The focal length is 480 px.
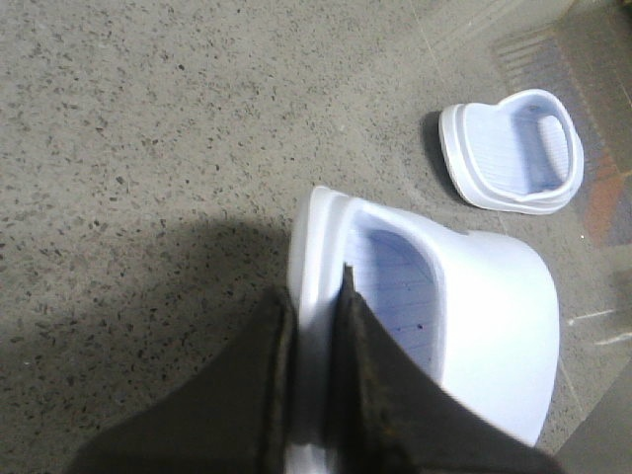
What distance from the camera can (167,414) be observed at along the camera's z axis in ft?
0.214

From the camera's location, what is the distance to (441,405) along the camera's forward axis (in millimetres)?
73

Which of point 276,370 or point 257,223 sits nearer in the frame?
point 276,370

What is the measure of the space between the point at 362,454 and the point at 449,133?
30.0 cm

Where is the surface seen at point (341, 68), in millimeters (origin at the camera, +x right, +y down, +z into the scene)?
(16, -98, 325)

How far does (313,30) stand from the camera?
0.320 metres

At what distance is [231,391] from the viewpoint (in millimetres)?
73

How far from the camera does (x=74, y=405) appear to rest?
0.157m

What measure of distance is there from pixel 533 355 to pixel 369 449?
0.134m

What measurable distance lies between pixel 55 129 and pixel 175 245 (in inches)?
2.45

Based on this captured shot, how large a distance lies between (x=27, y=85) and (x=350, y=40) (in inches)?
8.71

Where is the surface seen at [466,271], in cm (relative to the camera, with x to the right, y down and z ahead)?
(5.1, 1.9, 16.6)

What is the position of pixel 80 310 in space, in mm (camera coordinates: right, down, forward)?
(-81, 33, 168)

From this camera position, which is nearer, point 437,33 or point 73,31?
point 73,31

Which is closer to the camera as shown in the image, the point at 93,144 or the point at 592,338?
the point at 93,144

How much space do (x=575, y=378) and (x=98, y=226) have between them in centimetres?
36.7

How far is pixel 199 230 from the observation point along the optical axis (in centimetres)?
21.0

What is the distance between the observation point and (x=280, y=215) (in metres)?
0.242

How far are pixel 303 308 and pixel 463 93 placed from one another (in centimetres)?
37.4

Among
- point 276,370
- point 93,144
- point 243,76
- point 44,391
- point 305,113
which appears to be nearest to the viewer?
point 276,370

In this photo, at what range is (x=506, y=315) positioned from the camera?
0.561ft

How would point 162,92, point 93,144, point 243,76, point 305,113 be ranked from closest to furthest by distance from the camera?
point 93,144
point 162,92
point 243,76
point 305,113

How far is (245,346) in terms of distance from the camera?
90 mm
